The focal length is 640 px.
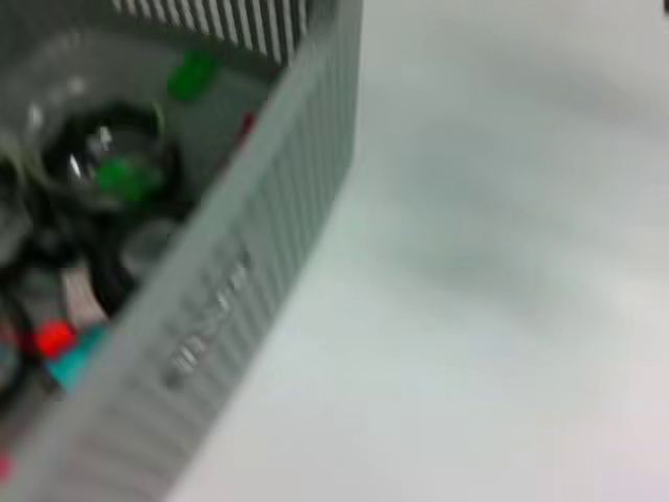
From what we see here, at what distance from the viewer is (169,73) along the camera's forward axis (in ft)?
1.383

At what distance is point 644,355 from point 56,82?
39.1cm

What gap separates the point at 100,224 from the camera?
14.05 inches

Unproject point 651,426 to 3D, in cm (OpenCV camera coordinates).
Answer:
(15.8, 8.3, 31.3)

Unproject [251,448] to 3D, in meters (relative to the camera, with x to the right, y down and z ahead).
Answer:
(-0.038, 0.096, 0.318)

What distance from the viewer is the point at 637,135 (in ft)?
1.278

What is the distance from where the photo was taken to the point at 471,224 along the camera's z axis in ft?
1.206

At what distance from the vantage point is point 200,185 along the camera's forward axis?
1.266 feet

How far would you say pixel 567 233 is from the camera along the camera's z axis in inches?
14.24

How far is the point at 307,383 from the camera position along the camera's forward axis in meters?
0.331

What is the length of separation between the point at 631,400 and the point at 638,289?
0.203 feet

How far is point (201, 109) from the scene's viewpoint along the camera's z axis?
0.411 m

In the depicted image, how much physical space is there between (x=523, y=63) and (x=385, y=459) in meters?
0.269

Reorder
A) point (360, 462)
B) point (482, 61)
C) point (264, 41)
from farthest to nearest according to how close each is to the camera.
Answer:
point (482, 61) > point (264, 41) > point (360, 462)

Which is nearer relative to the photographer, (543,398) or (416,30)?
(543,398)

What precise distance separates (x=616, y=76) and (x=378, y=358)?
24.2 cm

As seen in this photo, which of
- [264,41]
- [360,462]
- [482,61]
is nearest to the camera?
[360,462]

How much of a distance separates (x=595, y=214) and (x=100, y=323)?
0.916ft

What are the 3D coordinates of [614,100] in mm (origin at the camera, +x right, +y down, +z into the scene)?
(180, -97, 402)

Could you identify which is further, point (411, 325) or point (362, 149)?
point (362, 149)

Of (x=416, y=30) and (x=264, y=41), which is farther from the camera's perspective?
(x=416, y=30)

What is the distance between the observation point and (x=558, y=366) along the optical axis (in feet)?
1.077

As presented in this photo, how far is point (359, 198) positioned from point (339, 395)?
119mm
